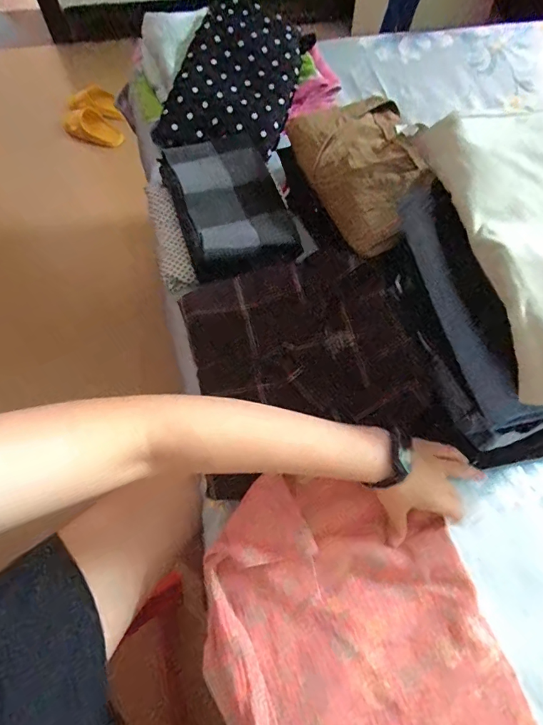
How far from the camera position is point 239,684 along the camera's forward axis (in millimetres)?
379

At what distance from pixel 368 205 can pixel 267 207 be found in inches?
5.72

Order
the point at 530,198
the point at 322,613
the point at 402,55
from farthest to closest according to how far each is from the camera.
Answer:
the point at 402,55
the point at 322,613
the point at 530,198

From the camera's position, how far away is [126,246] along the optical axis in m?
1.30

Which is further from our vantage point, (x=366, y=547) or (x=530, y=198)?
(x=366, y=547)

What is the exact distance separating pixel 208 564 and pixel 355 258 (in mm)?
390

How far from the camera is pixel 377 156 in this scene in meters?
0.53

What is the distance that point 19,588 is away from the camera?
0.41 meters

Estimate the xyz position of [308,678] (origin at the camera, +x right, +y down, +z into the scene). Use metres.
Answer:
(0.034, 0.294, 0.385)

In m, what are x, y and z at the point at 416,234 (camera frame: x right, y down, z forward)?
(0.159, -0.140, 0.454)

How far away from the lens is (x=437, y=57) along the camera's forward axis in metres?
0.79

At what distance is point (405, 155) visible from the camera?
20.02 inches

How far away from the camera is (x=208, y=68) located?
2.161 feet

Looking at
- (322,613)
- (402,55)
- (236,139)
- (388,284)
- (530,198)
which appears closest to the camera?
(530,198)

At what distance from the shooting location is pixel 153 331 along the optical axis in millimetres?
1577

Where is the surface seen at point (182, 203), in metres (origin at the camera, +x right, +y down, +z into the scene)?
(-0.126, -0.224, 0.586)

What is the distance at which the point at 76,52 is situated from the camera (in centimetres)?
160.8

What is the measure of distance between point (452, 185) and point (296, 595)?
415mm

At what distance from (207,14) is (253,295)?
0.53m

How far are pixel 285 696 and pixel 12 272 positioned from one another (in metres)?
1.50

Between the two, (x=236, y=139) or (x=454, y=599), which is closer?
(x=454, y=599)

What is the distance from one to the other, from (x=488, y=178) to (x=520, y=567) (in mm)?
406

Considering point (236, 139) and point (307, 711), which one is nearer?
point (307, 711)
